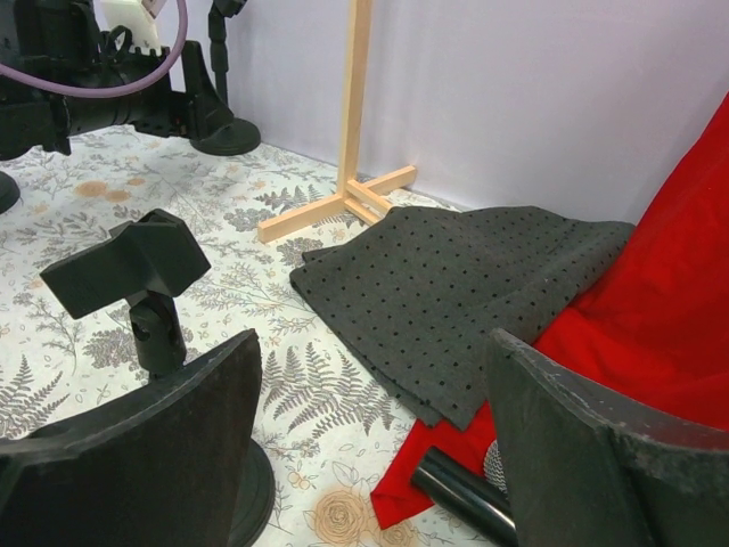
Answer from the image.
### Estimate the distance that separates the spot at pixel (50,173) and the spot at pixel (114,407).
A: 714 millimeters
B: 1386 millimeters
A

### Estimate the distance that separates the spot at pixel (262,497) and the spot at pixel (477,247).
A: 339 millimeters
B: 211 millimeters
A

### Estimate the distance that separates the spot at pixel (666,169) and the spot at pixel (153,64).
A: 3554 millimeters
B: 596 millimeters
C: 1960 millimeters
D: 1081 millimeters
B

### How much further from the camera does the spot at pixel (262,497) appear to be than the spot at pixel (219,429)?
A: 87 millimeters
B: 250 millimeters
C: 175 millimeters
D: 123 millimeters
B

